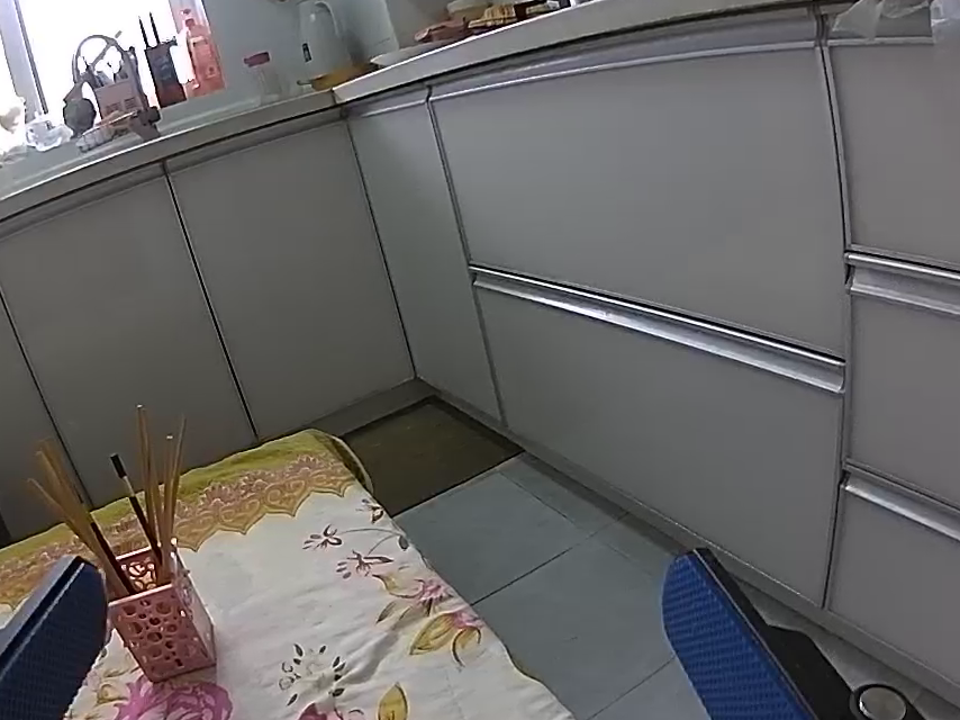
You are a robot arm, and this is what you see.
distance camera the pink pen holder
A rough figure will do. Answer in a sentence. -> I'd estimate 0.56 meters.
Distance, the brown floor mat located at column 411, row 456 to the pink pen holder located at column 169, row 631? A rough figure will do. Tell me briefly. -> About 0.97 meters apart.
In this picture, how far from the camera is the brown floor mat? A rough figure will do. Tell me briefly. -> Around 1.49 meters.
